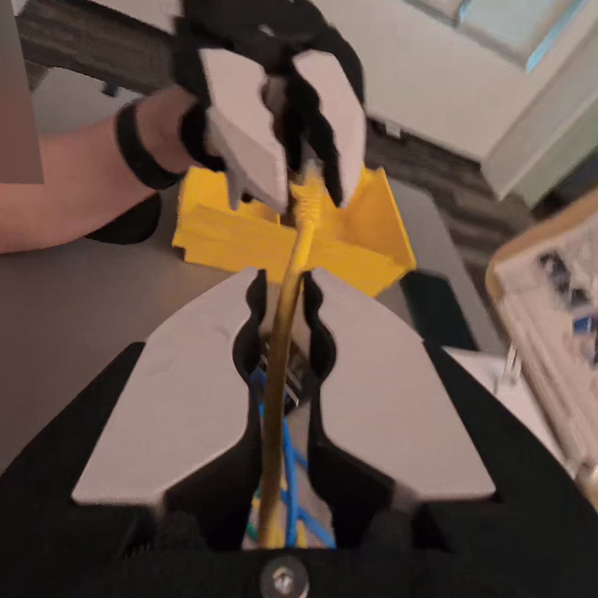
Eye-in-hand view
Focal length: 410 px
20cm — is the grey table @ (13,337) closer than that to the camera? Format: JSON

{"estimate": false}

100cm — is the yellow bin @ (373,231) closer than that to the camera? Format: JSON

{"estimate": true}

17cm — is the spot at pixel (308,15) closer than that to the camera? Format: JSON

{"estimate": false}

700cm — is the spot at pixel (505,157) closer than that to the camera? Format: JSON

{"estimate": true}

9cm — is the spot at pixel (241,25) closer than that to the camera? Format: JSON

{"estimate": false}

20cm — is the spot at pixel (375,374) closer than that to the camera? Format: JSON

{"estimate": true}

